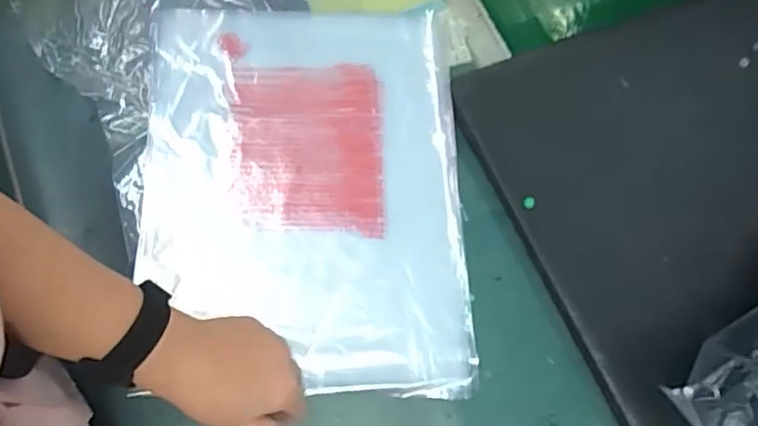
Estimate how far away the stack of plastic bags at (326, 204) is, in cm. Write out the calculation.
Endpoints: (304, 12), (307, 393)
Real size ≈ 38.5 cm
Size in pixels = √((307 − 304)² + (393 − 12)²) = 381 px
Focal length ≈ 570 px
Distance from the camera = focal length × real size / size in pixels = 570 × 38.5 / 381 = 57.6 cm
